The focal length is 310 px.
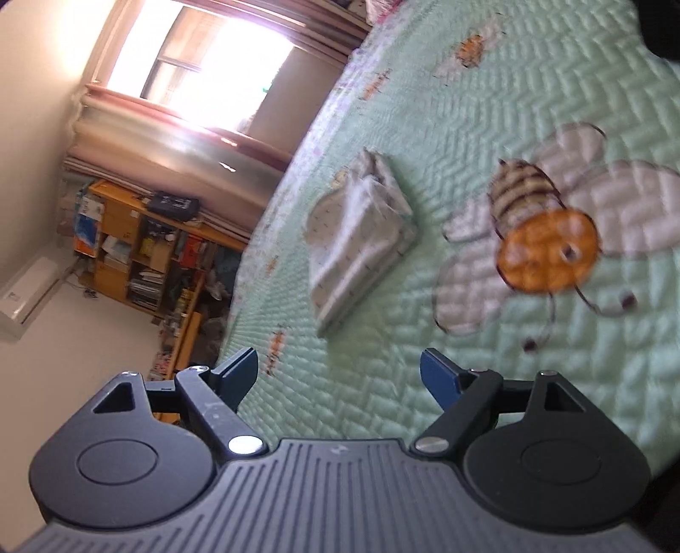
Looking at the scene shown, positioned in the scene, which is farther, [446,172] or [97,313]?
[97,313]

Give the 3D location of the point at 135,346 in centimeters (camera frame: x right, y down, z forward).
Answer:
(-164.3, 56.1, 211.7)

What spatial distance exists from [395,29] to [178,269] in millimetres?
2308

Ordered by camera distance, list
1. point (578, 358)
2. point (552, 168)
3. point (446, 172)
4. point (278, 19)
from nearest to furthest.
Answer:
point (578, 358) < point (552, 168) < point (446, 172) < point (278, 19)

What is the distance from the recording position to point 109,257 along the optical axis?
2.146 m

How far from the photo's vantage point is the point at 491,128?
0.757 ft

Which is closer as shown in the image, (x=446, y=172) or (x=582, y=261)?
(x=582, y=261)

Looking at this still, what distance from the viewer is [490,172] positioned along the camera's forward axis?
217mm

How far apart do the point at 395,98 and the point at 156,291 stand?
254.3cm

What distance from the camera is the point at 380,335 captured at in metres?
0.275

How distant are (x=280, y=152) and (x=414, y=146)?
2242 mm

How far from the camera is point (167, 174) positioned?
2.081m

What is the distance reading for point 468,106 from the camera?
275 millimetres

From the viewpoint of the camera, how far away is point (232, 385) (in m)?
0.101

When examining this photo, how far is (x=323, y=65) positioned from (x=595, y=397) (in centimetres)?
263.5

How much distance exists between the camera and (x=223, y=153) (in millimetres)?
2252

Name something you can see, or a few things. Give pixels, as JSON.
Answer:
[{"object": "curtained window", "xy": [204, 72]}]

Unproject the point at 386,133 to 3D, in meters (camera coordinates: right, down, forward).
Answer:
(0.073, -0.225, 0.460)
